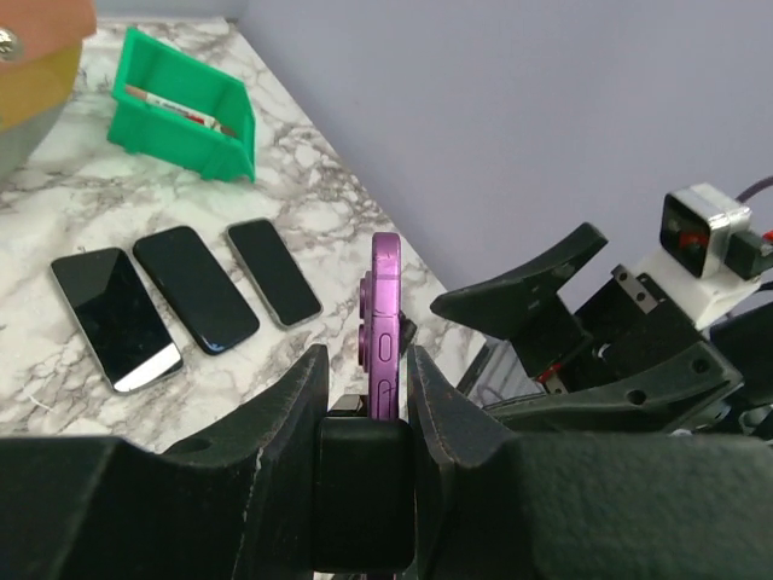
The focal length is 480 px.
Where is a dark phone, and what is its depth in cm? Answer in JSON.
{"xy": [259, 247], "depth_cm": 60.2}
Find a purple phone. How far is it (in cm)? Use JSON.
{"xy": [379, 286], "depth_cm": 12.6}
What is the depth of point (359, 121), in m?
0.810
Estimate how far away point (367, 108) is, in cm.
79.1
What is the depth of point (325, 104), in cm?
82.6
